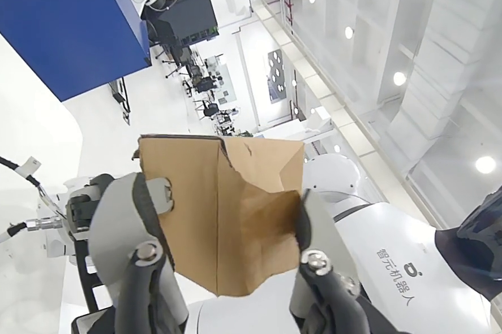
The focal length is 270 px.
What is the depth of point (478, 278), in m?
0.420
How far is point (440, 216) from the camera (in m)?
4.727
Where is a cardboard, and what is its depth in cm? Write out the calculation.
Location: (228, 229)
Edges: (218, 294), (221, 138)
Size in the image = √((221 − 218)² + (294 − 138)²) = 156 px
Actual size ≈ 8.0 cm
Depth = focal length × actual size / size in the image = 270 × 8.0 / 156 = 13.8 cm
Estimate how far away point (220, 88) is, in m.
6.653
